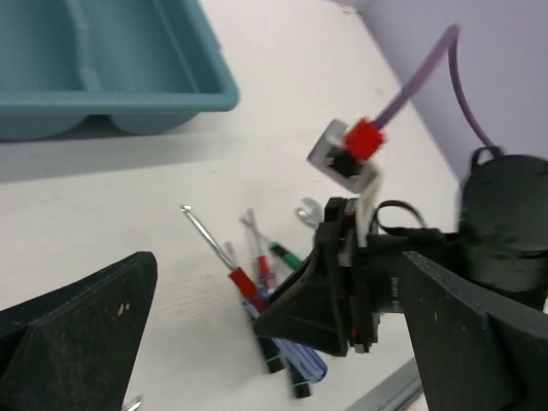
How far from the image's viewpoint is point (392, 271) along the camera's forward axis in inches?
9.47

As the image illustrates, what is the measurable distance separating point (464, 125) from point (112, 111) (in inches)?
28.50

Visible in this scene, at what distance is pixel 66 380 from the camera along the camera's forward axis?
9.3cm

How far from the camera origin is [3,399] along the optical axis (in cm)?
7.4

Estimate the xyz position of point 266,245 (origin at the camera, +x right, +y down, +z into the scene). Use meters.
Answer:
(-0.008, 0.046, 0.460)

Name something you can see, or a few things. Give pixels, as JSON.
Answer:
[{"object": "held screwdriver", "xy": [237, 277]}]

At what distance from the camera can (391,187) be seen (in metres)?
0.66

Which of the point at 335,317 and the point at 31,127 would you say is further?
the point at 31,127

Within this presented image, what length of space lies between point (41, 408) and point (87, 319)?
0.075 ft

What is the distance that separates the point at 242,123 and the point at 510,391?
1.587 ft

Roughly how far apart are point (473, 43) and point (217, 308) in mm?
735

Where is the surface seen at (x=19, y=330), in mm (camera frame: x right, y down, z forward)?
(-49, 24, 79)

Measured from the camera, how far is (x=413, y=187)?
698 millimetres

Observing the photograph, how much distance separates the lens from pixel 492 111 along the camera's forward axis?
2.553 feet

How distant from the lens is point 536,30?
70.8cm

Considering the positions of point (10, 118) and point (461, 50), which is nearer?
point (10, 118)

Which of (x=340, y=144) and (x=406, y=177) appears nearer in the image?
(x=340, y=144)

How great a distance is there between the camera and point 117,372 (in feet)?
0.39
